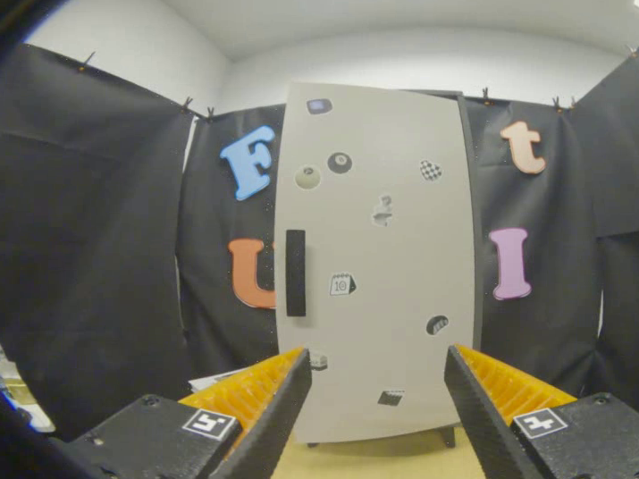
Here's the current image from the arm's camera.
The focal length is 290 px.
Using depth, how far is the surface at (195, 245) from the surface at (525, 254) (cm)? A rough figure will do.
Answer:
Roughly 129 centimeters in a straight line.
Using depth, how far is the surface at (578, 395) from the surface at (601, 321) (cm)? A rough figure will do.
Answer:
Roughly 39 centimeters in a straight line.
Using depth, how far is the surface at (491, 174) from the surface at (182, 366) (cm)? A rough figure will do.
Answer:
Roughly 158 centimeters in a straight line.
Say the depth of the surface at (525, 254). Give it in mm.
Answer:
Roughly 835 millimeters.
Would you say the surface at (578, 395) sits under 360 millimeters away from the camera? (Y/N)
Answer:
N.
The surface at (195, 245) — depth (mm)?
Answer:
1136 millimeters.
